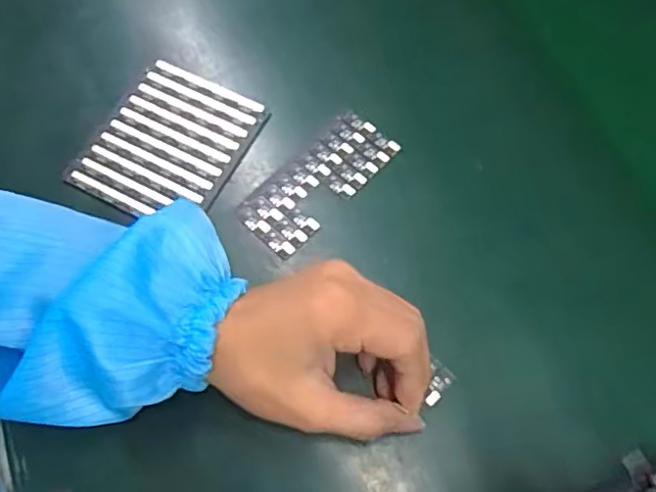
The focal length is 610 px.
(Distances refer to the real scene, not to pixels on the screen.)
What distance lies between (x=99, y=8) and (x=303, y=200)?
0.222 meters

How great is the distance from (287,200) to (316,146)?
0.133ft

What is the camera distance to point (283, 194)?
36.1 cm

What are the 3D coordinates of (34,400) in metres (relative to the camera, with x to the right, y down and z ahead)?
(-0.138, 0.073, 0.287)

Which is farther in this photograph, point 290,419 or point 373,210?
point 373,210

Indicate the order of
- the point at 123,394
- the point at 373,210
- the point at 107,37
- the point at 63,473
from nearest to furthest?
the point at 123,394 < the point at 63,473 < the point at 373,210 < the point at 107,37

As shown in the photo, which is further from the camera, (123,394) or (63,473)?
(63,473)

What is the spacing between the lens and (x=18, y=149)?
1.249 ft

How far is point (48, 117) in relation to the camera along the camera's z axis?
38.5cm

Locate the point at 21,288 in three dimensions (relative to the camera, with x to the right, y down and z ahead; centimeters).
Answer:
(-14.1, 2.0, 28.1)

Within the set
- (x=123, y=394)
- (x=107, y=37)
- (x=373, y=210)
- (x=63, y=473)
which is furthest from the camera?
(x=107, y=37)

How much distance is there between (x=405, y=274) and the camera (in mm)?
345

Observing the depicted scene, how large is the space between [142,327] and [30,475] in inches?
4.42

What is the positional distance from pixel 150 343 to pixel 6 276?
7.7cm

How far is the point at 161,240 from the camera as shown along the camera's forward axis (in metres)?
0.286

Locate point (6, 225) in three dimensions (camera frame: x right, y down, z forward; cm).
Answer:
(-15.9, -1.0, 30.2)

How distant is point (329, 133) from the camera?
1.238 feet

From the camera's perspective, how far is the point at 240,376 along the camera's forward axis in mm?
277

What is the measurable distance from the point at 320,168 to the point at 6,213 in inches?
6.72

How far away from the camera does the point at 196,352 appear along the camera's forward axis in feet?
0.907

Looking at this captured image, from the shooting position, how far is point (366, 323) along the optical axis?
10.19 inches

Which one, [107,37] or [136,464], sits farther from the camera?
[107,37]

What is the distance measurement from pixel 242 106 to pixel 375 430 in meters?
0.213
